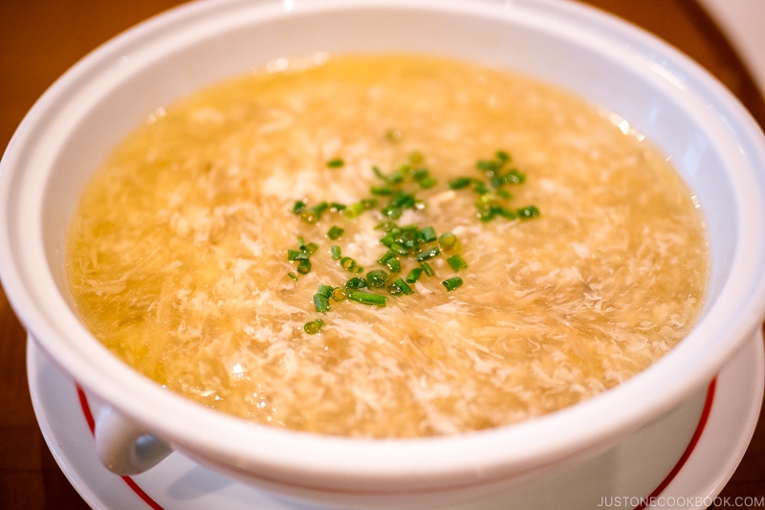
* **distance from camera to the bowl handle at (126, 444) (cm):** 26.9
